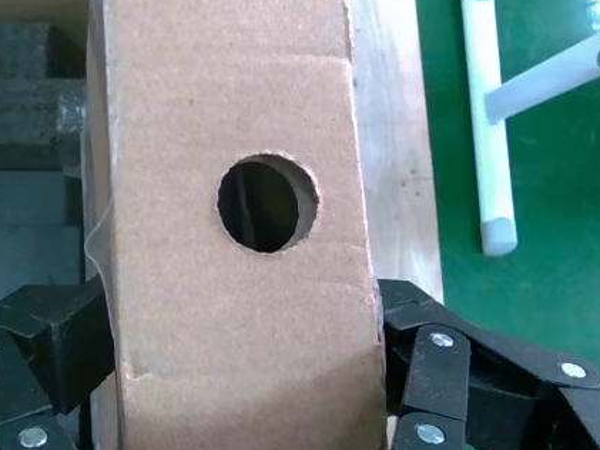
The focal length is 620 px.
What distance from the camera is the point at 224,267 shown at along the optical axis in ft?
0.378

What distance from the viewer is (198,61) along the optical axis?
0.119 meters

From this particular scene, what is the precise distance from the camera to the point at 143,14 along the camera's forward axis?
0.117m

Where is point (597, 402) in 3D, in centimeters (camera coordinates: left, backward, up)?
(-4.6, -10.7, -2.8)

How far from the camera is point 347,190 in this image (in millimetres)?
125

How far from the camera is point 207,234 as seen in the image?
0.115 meters

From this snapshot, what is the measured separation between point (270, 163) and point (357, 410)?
0.165 ft

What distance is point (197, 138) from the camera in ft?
0.383

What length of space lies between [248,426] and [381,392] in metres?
0.027

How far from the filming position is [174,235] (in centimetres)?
11.3

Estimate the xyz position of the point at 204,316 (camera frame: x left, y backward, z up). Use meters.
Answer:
(0.018, -0.113, -0.017)

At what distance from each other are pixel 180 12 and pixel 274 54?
2.0cm

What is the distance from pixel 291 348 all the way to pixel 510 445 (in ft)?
0.138

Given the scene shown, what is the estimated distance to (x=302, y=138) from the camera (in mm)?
123

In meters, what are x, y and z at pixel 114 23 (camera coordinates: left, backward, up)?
(0.035, -0.115, 0.038)

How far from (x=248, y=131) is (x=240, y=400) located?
5.1cm

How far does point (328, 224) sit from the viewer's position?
0.123 metres
